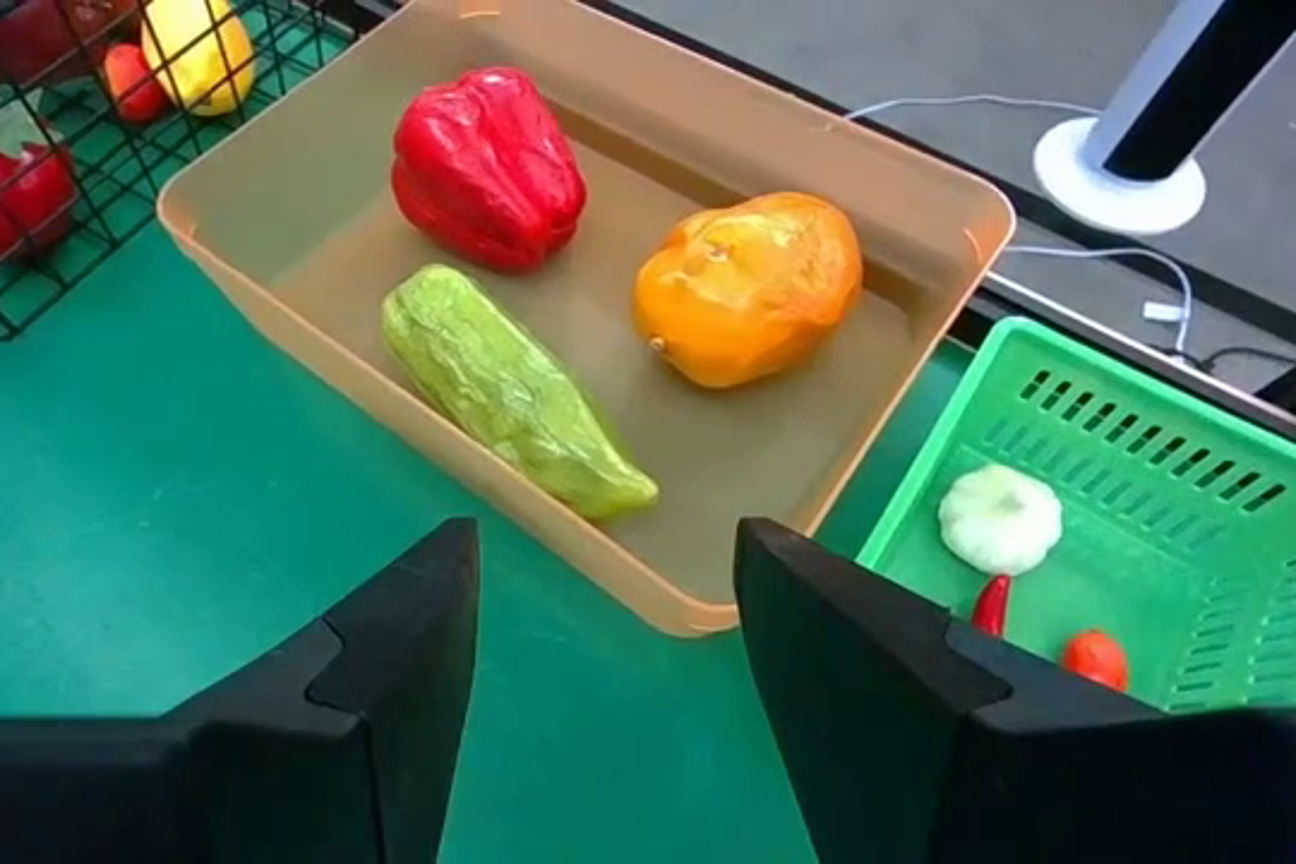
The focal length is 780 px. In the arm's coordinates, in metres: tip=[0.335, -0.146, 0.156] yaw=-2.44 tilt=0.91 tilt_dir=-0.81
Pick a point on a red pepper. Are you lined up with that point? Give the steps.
Red pepper: at (490, 193)
Going straight down, the gripper lands at: (626, 748)
Error right in the image ≈ -0.042 m
Error up in the image ≈ 0.190 m
Image right, in the arm's axes = (cos(yaw), sin(yaw)) = (cos(-2.44), sin(-2.44)) = (-0.764, -0.645)
Image up, in the arm's axes = (-sin(yaw), cos(yaw)) = (0.645, -0.764)
Move = error right * image right + error up * image up = -0.042 * (-0.764, -0.645) + 0.190 * (0.645, -0.764) = (0.155, -0.118) m
Target = tip + move = (0.335, -0.146) + (0.155, -0.118) = (0.490, -0.264) m
Length of the move = sqrt(0.155^2 + (-0.118)^2) = 0.195 m
Lined up (within 0.02 m)? 0.195 >= 0.02, so no
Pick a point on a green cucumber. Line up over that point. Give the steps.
Green cucumber: at (495, 382)
Going straight down, the gripper lands at: (626, 748)
Error right in the image ≈ -0.038 m
Error up in the image ≈ 0.107 m
Image right, in the arm's axes = (cos(yaw), sin(yaw)) = (cos(-2.44), sin(-2.44)) = (-0.764, -0.645)
Image up, in the arm's axes = (-sin(yaw), cos(yaw)) = (0.645, -0.764)
Move = error right * image right + error up * image up = -0.038 * (-0.764, -0.645) + 0.107 * (0.645, -0.764) = (0.098, -0.057) m
Target = tip + move = (0.335, -0.146) + (0.098, -0.057) = (0.433, -0.203) m
Length of the move = sqrt(0.098^2 + (-0.057)^2) = 0.113 m
Lined up to begin with (within 0.02 m)? 0.113 >= 0.02, so no
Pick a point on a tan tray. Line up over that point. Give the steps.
Tan tray: at (692, 140)
Going straight down, the gripper lands at: (626, 748)
Error right in the image ≈ 0.041 m
Error up in the image ≈ 0.242 m
Image right, in the arm's axes = (cos(yaw), sin(yaw)) = (cos(-2.44), sin(-2.44)) = (-0.764, -0.645)
Image up, in the arm's axes = (-sin(yaw), cos(yaw)) = (0.645, -0.764)
Move = error right * image right + error up * image up = 0.041 * (-0.764, -0.645) + 0.242 * (0.645, -0.764) = (0.125, -0.211) m
Target = tip + move = (0.335, -0.146) + (0.125, -0.211) = (0.460, -0.357) m
Length of the move = sqrt(0.125^2 + (-0.211)^2) = 0.245 m
Lined up to begin with (within 0.02 m)? 0.245 >= 0.02, so no
